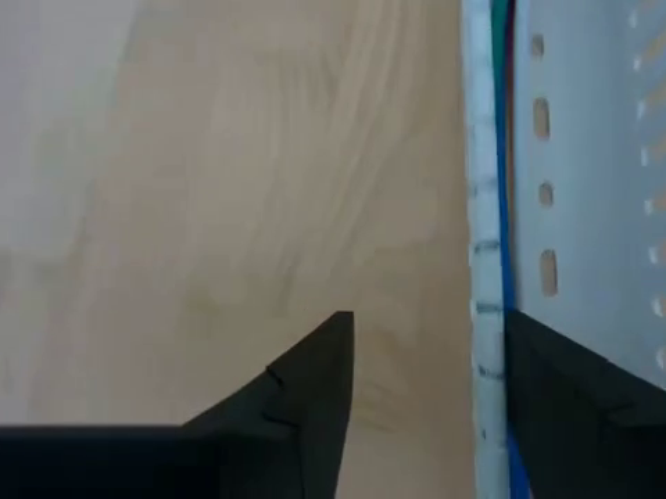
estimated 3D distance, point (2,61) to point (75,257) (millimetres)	88
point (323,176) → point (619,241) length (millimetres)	95
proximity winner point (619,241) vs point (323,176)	point (619,241)
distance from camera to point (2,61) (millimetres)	191
